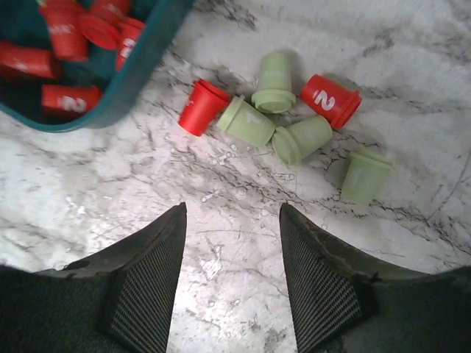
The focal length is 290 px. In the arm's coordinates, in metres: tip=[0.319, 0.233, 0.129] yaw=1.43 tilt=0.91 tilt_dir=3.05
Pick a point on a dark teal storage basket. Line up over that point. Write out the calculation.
Dark teal storage basket: at (23, 27)
Going straight down, the gripper lands at: (240, 201)
Gap right in the picture ≈ -0.201 m
Gap up in the picture ≈ 0.161 m
Picture right, in the arm's axes = (cos(yaw), sin(yaw)) = (cos(1.43), sin(1.43)) = (0.140, 0.990)
Picture up, in the arm's axes = (-sin(yaw), cos(yaw)) = (-0.990, 0.140)
Move = gap right * picture right + gap up * picture up = -0.201 * (0.140, 0.990) + 0.161 * (-0.990, 0.140) = (-0.188, -0.176) m
Target = tip + move = (0.319, 0.233) + (-0.188, -0.176) = (0.131, 0.057) m
Length of the move = sqrt((-0.188)^2 + (-0.176)^2) = 0.258 m
Lined up before moving (within 0.02 m)? 0.258 >= 0.02, so no
